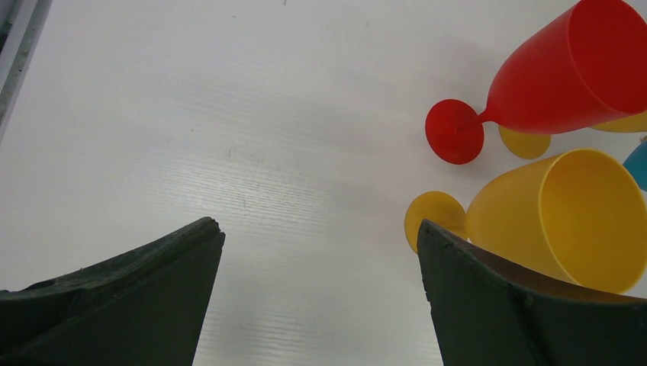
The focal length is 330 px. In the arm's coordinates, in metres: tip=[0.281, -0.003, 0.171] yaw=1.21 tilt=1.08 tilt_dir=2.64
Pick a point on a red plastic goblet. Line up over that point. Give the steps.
Red plastic goblet: at (569, 85)
Going straight down, the gripper lands at: (281, 234)
Gap right in the image ≈ 0.163 m
Gap up in the image ≈ 0.089 m
Image right, in the arm's axes = (cos(yaw), sin(yaw)) = (cos(1.21), sin(1.21)) = (0.353, 0.936)
Image up, in the arm's axes = (-sin(yaw), cos(yaw)) = (-0.936, 0.353)
Move = gap right · image right + gap up · image up = 0.163 · (0.353, 0.936) + 0.089 · (-0.936, 0.353) = (-0.026, 0.184) m
Goal = tip + move = (0.281, -0.003) + (-0.026, 0.184) = (0.255, 0.181) m
Distance to move = √((-0.026)² + 0.184²) = 0.186 m
Lined up before the move (within 0.02 m)? 0.186 ≥ 0.02, so no
